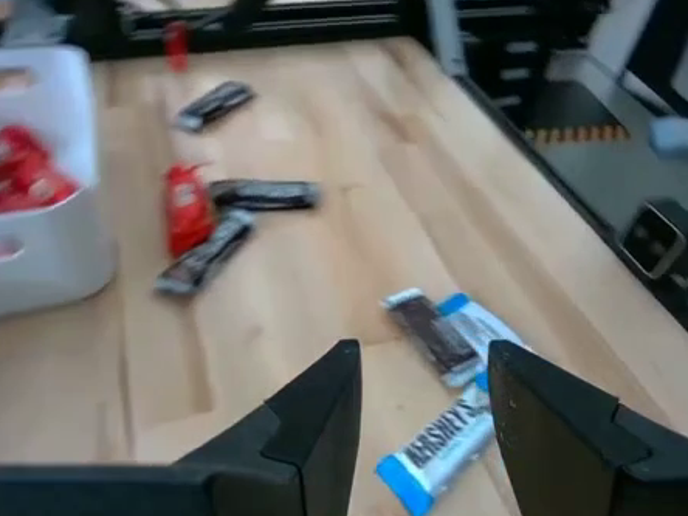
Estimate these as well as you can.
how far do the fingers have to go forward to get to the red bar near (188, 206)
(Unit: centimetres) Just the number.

25.5

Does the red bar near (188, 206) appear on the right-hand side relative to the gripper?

no

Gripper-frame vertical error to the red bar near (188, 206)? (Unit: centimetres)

down: 2.2

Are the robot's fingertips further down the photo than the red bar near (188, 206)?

yes

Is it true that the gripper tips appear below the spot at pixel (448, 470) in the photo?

no

